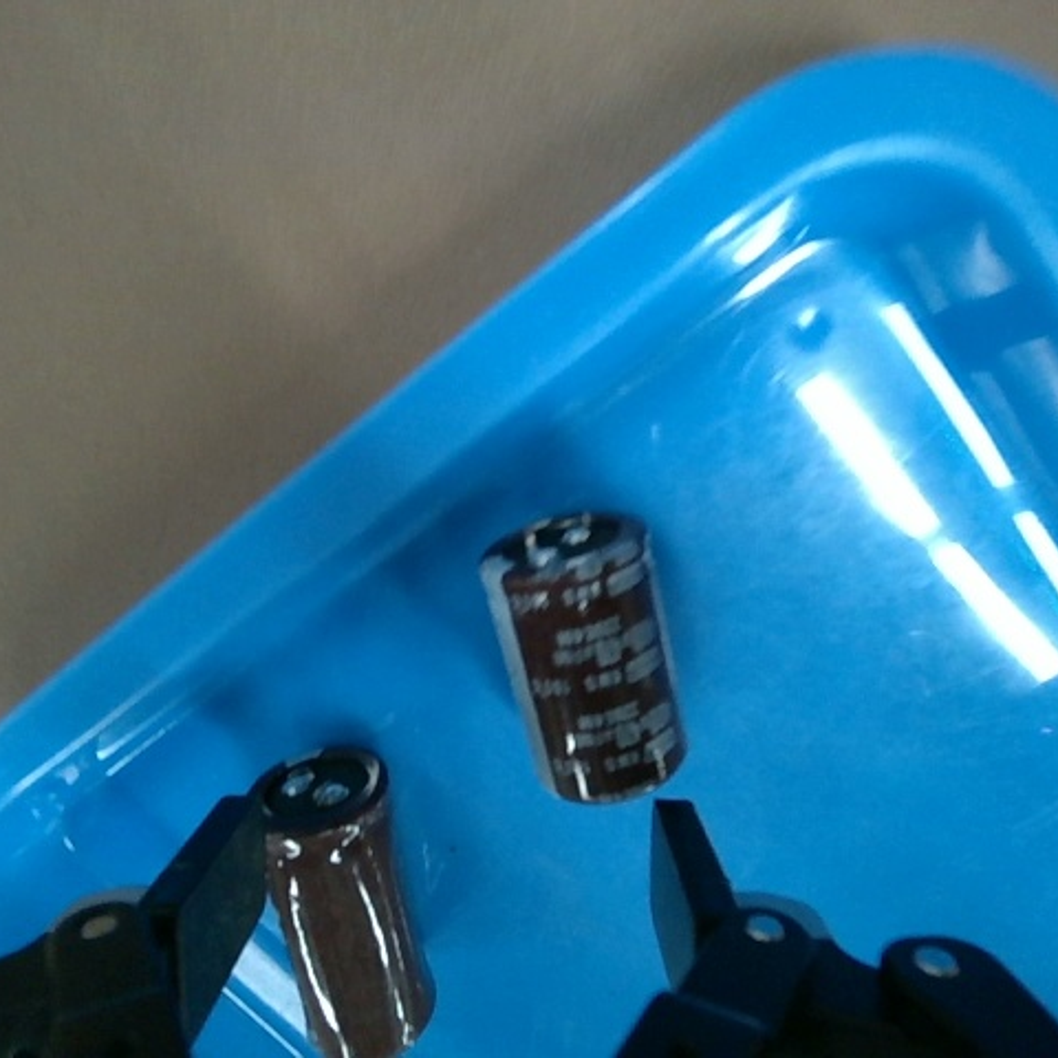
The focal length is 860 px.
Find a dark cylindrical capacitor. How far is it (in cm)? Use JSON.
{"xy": [569, 583], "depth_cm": 13.9}
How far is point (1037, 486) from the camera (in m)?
0.154
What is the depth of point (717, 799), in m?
0.184
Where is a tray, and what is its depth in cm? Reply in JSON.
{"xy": [878, 351], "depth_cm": 14.9}
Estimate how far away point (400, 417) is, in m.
0.130
